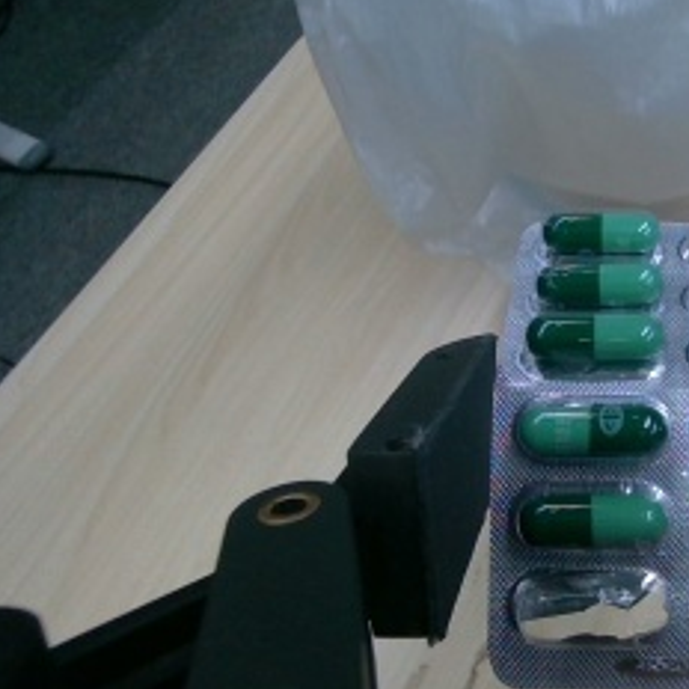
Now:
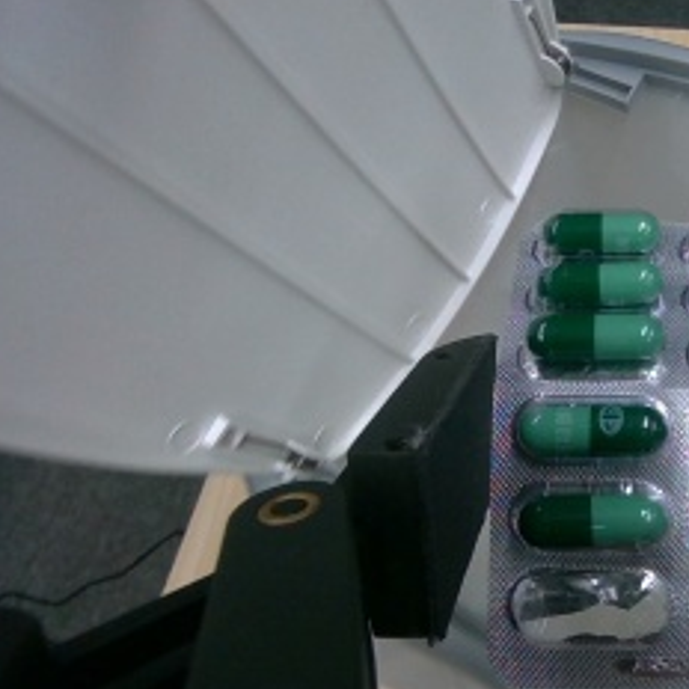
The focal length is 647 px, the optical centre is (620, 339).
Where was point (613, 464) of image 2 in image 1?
moved
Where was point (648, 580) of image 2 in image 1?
moved
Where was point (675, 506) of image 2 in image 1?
moved
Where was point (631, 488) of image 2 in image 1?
moved
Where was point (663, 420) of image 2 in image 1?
moved
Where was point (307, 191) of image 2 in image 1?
out of view
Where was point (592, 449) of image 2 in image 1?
moved
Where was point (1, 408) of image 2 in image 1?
out of view
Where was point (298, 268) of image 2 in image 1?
out of view
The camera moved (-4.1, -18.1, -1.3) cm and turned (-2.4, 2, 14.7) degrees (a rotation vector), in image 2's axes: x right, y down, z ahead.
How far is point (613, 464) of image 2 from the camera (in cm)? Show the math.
Same point in image 1: it moved, so can't triangulate
Depth by eye ≈ 8.2 cm
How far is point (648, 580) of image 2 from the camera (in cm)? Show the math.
Same point in image 1: it moved, so can't triangulate
Depth by eye ≈ 7.9 cm
